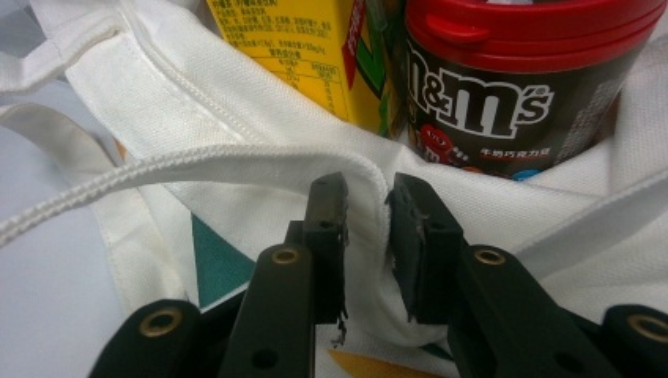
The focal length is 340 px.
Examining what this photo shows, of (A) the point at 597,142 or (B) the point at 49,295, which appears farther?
(B) the point at 49,295

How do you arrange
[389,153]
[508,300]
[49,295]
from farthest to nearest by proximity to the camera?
[49,295] → [389,153] → [508,300]

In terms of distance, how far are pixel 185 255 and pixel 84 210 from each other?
0.078 metres

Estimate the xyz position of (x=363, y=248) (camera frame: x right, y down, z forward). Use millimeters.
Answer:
(8, 16, 94)

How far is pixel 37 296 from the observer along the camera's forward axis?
141 millimetres

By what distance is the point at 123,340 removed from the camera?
5.2cm

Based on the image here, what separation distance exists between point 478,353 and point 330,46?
82 mm

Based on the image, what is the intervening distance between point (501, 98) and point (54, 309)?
178mm

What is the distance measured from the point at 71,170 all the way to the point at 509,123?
0.208m

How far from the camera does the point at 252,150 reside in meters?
0.085

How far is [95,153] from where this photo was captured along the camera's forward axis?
0.188m

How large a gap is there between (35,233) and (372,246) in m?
0.169

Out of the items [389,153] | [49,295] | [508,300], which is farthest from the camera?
[49,295]

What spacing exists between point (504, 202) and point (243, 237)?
0.233ft

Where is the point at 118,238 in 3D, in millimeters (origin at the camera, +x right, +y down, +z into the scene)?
(-94, 22, 149)

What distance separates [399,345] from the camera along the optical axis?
8.8 cm

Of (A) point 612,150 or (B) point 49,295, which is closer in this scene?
(A) point 612,150

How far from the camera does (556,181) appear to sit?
110mm

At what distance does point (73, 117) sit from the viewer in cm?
22.5

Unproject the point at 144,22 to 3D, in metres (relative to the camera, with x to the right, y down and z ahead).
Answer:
(-0.068, -0.059, 0.122)

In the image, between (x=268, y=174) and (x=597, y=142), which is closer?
(x=268, y=174)

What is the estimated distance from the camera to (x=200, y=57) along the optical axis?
112 millimetres

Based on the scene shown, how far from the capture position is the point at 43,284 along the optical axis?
0.144 m
